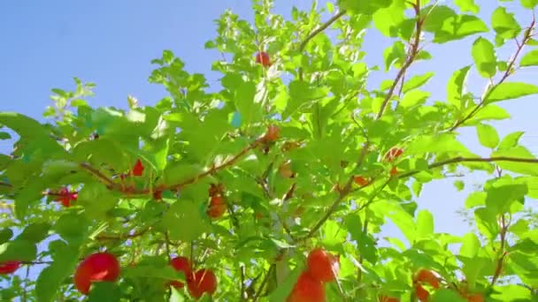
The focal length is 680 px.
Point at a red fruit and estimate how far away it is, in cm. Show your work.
Position in the image: (96, 270)
Opposite edges: (74, 283), (117, 260)
Apparent size = sqrt((117 - 74)**2 + (283 - 260)**2) = 49 px
Actual size ~ 6.7 cm
Depth = focal length * actual size / apparent size = 680 * 6.7 / 49 = 93.0 cm
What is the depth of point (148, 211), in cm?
93.5
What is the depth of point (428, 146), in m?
0.871
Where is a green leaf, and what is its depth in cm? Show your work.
Position in the image: (185, 221)
Opposite edges: (166, 212), (207, 231)
Apparent size = sqrt((207 - 166)**2 + (231 - 212)**2) = 45 px
Actual size ~ 5.7 cm
Depth = focal length * actual size / apparent size = 680 * 5.7 / 45 = 86.1 cm
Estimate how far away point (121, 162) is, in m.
0.809
